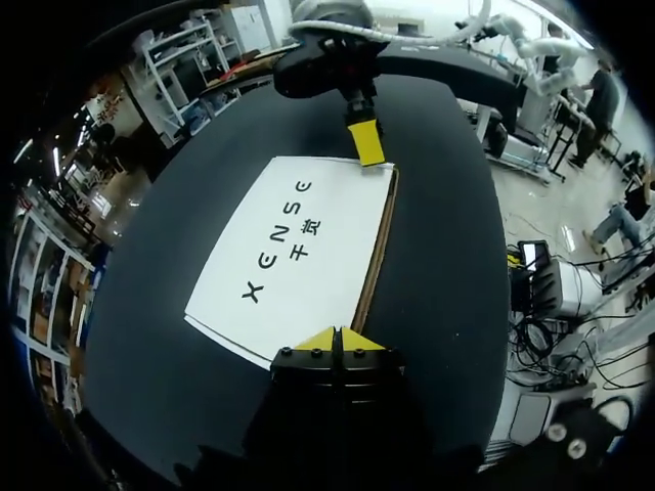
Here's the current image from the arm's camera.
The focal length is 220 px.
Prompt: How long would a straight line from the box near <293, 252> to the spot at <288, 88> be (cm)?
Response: 18 cm.

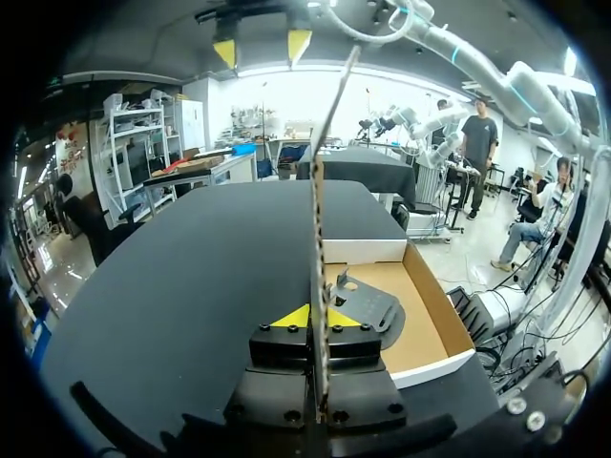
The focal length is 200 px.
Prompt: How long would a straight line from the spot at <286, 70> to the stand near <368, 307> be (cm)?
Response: 486 cm.

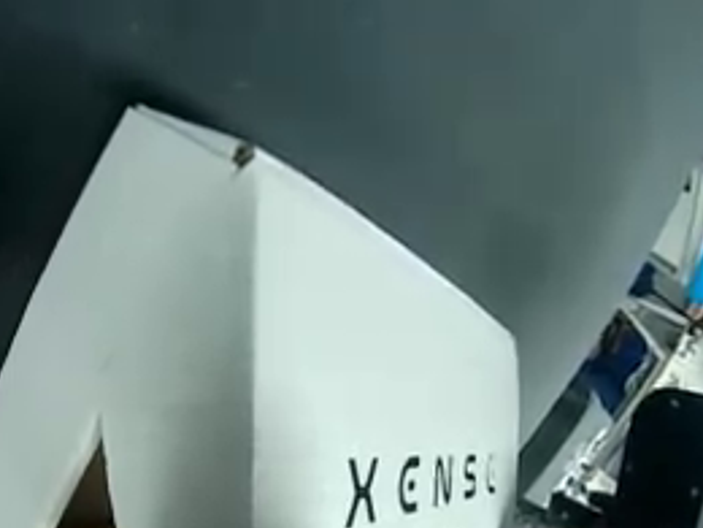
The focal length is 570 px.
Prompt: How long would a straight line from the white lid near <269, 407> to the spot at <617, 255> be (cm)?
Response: 54 cm.

